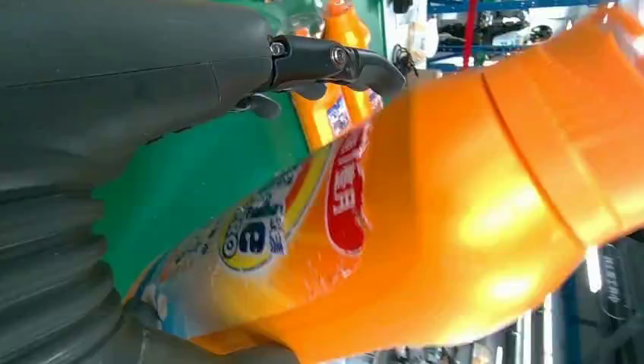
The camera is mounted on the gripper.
point (355, 111) further than 100 cm from cam
No.
I'd like the distance from the camera to point (123, 255).
Around 27.4 cm.
What's the distance from my viewpoint to point (103, 227)?
Maybe 25.7 cm.
